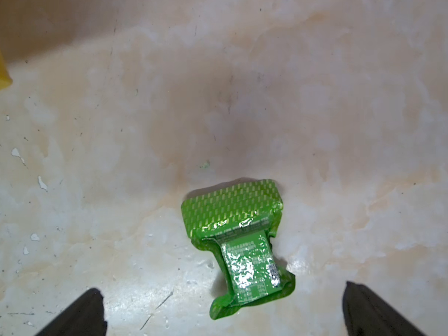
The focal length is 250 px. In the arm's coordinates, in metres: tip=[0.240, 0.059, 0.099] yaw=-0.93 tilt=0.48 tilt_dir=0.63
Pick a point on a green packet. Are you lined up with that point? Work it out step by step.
Green packet: pixel (232, 217)
Spot straight below the gripper: (226, 239)
Gap right in the picture ≈ 0.004 m
Gap up in the picture ≈ 0.013 m
Picture right, in the arm's axes = (cos(yaw), sin(yaw)) = (cos(-0.93), sin(-0.93)) = (0.598, -0.802)
Picture up, in the arm's axes = (-sin(yaw), cos(yaw)) = (0.802, 0.598)
Move = gap right × picture right + gap up × picture up = 0.004 × (0.598, -0.802) + 0.013 × (0.802, 0.598) = (0.013, 0.005) m
Target = tip + move = (0.240, 0.059) + (0.013, 0.005) = (0.253, 0.064) m
Distance to move = √(0.013² + 0.005²) = 0.014 m
Lined up (within 0.02 m)? 0.014 < 0.02, so yes
